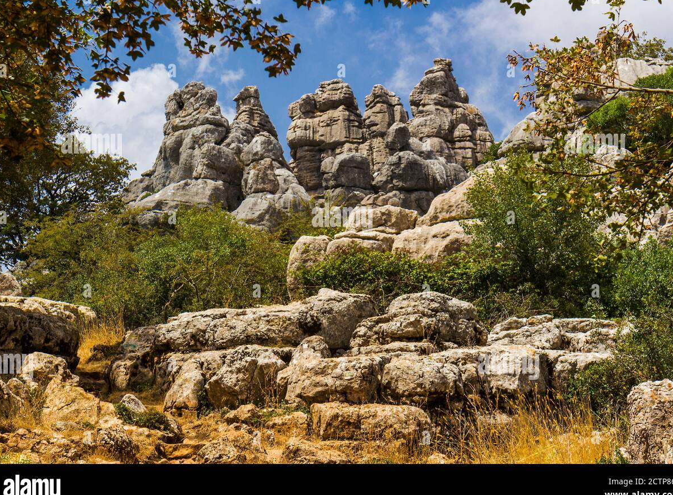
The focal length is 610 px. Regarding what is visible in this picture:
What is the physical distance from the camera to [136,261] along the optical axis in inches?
749

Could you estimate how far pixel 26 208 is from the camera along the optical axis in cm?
3660

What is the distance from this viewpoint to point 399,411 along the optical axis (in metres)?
7.23

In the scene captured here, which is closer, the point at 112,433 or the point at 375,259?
the point at 112,433

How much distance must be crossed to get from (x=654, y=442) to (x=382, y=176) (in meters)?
46.8

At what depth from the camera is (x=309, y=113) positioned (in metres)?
65.2

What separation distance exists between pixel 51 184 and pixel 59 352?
100ft

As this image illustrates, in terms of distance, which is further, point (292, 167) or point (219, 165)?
point (292, 167)

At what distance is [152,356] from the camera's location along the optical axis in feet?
37.7

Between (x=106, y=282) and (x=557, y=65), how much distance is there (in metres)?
15.3

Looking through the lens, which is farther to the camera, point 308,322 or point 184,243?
point 184,243

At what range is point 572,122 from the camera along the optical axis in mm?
7279

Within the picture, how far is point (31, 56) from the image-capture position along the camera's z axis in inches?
287

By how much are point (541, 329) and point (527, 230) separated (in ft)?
17.8

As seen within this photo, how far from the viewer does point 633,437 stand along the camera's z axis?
5995mm

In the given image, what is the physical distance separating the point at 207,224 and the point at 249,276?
652 cm

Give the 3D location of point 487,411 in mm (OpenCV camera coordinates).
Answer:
(2066, 2238, 8399)

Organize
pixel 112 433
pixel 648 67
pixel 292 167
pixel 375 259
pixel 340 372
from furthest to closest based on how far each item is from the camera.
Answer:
pixel 292 167, pixel 648 67, pixel 375 259, pixel 340 372, pixel 112 433

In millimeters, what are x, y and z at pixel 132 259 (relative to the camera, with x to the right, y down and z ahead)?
(-6279, 382, 19030)

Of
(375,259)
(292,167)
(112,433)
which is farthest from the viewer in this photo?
(292,167)

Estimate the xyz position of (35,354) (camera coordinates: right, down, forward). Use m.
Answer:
(-4.76, 1.69, 9.80)

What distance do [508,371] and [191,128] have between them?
49.7 metres

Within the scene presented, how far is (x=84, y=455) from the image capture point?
20.8 feet
